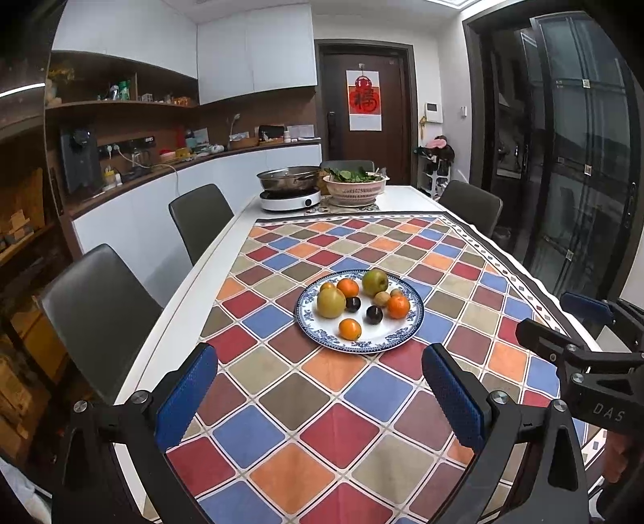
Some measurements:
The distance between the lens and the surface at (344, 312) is 41.8 centimeters.
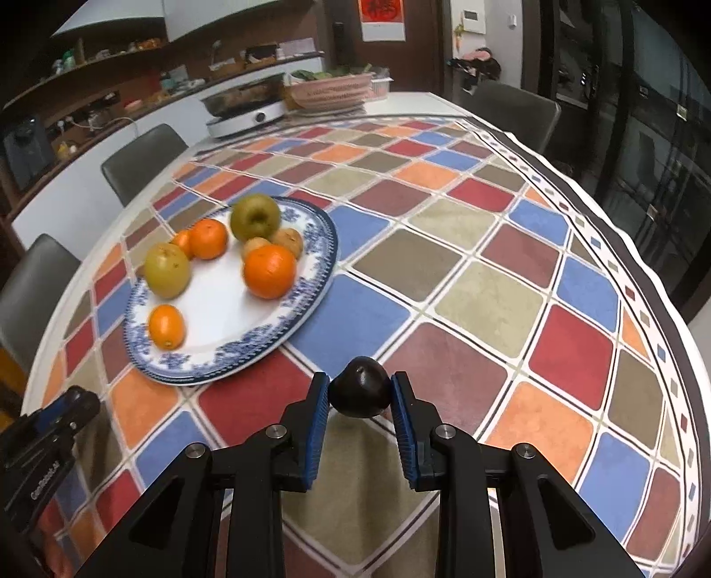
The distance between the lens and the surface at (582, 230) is 23.1 centimeters.
